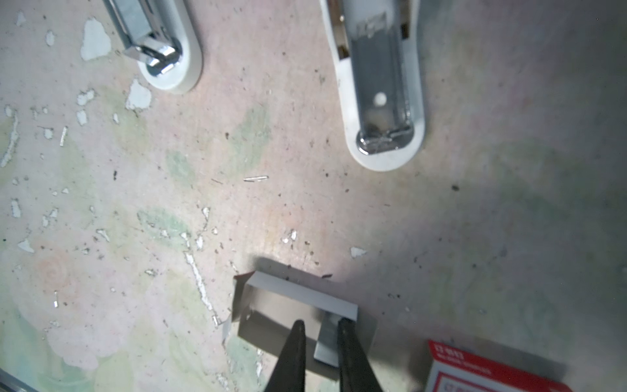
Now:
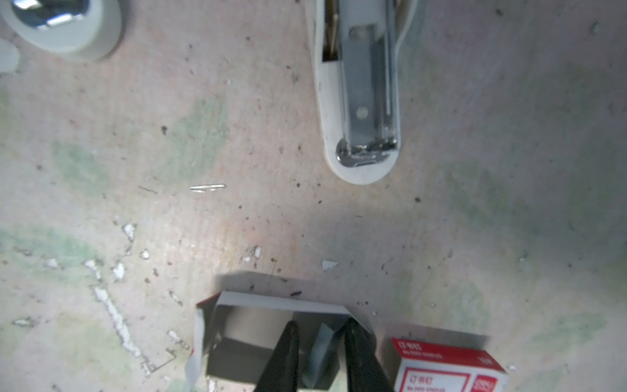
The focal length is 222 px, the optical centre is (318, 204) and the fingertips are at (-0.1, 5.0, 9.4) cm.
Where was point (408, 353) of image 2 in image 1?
[443, 357]
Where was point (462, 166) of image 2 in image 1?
[516, 148]
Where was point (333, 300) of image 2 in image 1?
[361, 289]
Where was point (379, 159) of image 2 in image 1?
[401, 145]
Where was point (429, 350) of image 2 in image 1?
[475, 361]
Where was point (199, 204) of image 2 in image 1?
[249, 192]
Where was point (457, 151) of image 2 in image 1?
[506, 130]
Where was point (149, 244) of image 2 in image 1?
[217, 223]
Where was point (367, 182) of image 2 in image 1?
[389, 168]
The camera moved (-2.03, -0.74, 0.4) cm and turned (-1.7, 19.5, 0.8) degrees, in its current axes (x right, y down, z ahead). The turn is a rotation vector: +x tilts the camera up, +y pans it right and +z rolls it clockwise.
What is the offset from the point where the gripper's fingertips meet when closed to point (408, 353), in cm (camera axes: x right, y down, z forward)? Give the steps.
In image 1: (443, 357)
Lens distortion: small
Corrected for the turn = (443, 357) rotated by (1.7, -19.5, -0.8) degrees = (357, 330)
Shift in x = 357 - 408 = -51 px
Pixels from centre = 357 - 318 = 39 px
Depth = (focal length · move right - pixels from centre · move ahead) / shift = (222 · (-2.03) - 39 · 0.4) / (-51) = (-450.66 - 15.6) / (-51) = -466.26 / (-51) = 9.1 cm
Right of the camera ≈ 3.7 cm
Down from the camera ≈ 5.8 cm
From the fingertips = (right, down, depth) - fingertips = (3.7, 5.8, 9.1) - (-0.1, 5.0, 9.4) = (3.8, 0.8, -0.3) cm
Between the fingers? maybe
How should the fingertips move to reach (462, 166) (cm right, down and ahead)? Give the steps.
In image 1: (516, 148)
Lens distortion: small
Corrected for the turn = (516, 148) rotated by (1.7, -19.5, -0.8) degrees = (409, 151)
Shift in x = 409 - 462 = -53 px
Pixels from centre = 409 - 318 = 91 px
Depth = (focal length · move right - pixels from centre · move ahead) / shift = (222 · (-2.03) - 91 · 0.4) / (-53) = (-450.66 - 36.4) / (-53) = -487.06 / (-53) = 9.2 cm
Right of the camera = (x - centre x) · depth / focal length = (462 - 318) · 9.2 / 222 = 6.0 cm
Down from the camera = (y - centre y) · depth / focal length = (166 - 204) · 9.2 / 222 = -1.6 cm
From the fingertips = (right, down, depth) - fingertips = (6.0, -1.6, 9.2) - (-0.1, 5.0, 9.4) = (6.1, -6.6, -0.2) cm
Between the fingers? no
